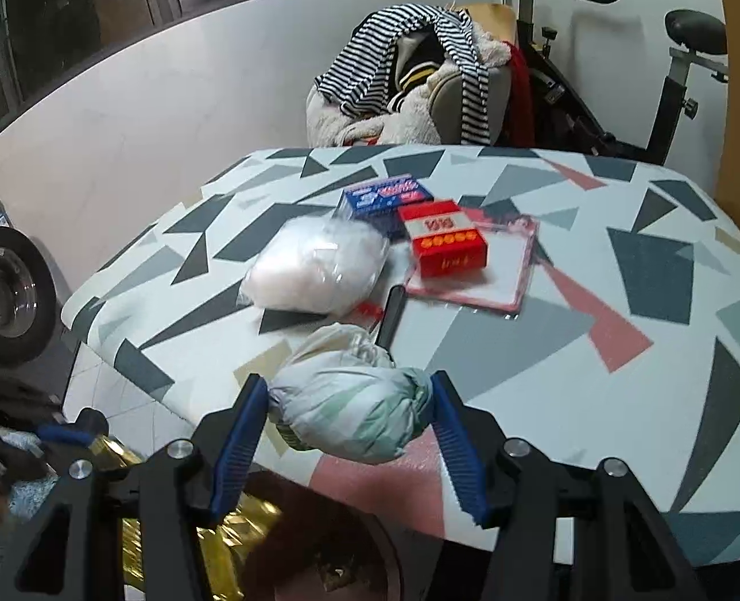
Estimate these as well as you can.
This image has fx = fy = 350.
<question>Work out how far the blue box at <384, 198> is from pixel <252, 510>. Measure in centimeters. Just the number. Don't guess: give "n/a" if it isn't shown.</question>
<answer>30.9</answer>
